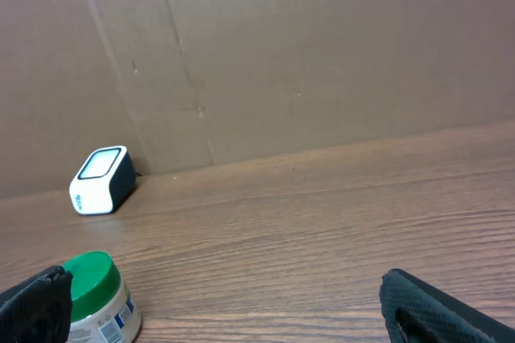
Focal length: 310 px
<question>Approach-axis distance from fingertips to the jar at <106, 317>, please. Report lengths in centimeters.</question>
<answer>The fingertips would draw level with the jar at <106, 317> after a forward move of 12.3 centimeters.</answer>
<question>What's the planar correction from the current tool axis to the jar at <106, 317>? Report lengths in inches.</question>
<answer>The alignment correction needed for the jar at <106, 317> in the tool frame is 4.5 inches to the left and 6.5 inches down.</answer>
